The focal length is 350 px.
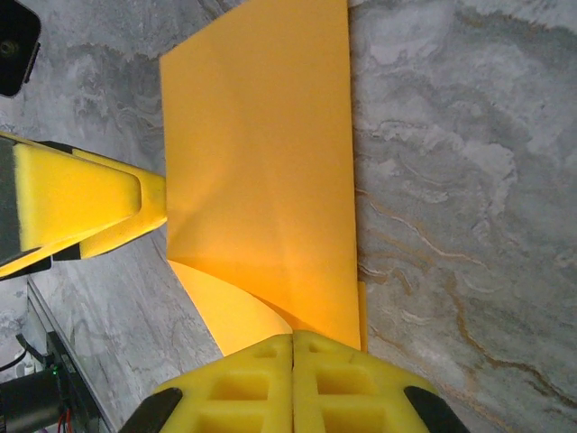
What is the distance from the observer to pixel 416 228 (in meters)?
0.101

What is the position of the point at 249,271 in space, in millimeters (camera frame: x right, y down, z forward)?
(-17, 22, 145)

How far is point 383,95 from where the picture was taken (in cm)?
10.6

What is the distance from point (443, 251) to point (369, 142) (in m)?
0.040

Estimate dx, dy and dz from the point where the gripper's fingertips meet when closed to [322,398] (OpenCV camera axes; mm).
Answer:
(5, -4, -33)

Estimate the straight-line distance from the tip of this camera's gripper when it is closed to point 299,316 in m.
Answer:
0.037

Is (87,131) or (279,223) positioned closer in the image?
(279,223)

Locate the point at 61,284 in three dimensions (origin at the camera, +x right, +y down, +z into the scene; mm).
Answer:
(-288, 85, 440)

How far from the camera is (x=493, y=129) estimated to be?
0.085m

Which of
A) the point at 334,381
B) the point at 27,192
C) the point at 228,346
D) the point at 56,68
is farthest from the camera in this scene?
the point at 56,68

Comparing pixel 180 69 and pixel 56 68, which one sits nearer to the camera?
pixel 180 69

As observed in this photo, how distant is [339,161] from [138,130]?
17.5 centimetres

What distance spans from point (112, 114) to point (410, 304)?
0.872 feet

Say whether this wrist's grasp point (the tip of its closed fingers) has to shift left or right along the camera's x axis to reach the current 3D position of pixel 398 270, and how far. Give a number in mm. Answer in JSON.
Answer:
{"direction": "right", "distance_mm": 32}

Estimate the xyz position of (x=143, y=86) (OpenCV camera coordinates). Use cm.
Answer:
(-9.5, -8.5, 22.8)

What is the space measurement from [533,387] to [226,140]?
0.130 meters

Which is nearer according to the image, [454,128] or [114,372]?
[454,128]

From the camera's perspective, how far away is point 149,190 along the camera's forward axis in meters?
0.177

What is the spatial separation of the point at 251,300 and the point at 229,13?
0.120 m

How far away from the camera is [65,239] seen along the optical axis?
117 mm

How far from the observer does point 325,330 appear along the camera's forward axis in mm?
124

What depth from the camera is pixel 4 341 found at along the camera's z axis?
2.072 ft

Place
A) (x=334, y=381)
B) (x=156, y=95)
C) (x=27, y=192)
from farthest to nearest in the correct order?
(x=156, y=95) → (x=27, y=192) → (x=334, y=381)

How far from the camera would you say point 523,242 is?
8.2 cm

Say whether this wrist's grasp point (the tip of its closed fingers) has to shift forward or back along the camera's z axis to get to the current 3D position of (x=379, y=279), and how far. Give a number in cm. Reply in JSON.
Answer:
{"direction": "forward", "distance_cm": 1.7}

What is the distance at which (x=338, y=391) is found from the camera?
0.239 feet

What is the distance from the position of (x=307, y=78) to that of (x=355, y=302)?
7.8cm
